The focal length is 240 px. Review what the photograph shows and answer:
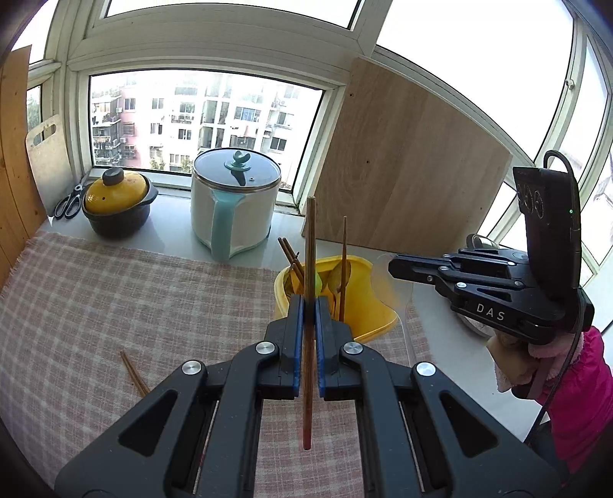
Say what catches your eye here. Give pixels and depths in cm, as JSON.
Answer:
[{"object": "yellow plastic tub", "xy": [377, 318], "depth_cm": 30.7}]

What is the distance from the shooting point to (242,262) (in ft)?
1.443

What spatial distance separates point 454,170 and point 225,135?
22.71 inches

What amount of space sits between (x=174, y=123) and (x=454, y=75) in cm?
74.9

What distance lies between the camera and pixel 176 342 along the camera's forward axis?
0.285m

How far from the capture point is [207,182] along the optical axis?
347 mm

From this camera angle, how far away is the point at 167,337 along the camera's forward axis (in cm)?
28.4

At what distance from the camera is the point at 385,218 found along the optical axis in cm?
55.3

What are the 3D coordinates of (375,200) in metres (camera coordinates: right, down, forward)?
(0.157, -0.095, 0.521)

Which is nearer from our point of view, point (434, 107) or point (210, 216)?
point (210, 216)

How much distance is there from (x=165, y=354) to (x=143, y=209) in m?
0.284

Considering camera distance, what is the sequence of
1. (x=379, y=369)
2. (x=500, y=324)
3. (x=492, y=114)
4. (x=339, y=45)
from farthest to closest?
(x=492, y=114)
(x=339, y=45)
(x=500, y=324)
(x=379, y=369)

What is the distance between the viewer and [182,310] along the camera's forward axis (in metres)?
0.325

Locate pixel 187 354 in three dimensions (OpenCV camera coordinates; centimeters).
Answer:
(-17.0, 16.0, 27.9)

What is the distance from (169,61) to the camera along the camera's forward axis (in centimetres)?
32.0

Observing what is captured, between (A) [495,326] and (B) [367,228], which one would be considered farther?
(B) [367,228]

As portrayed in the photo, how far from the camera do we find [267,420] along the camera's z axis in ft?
0.803

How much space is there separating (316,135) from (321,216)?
187 millimetres
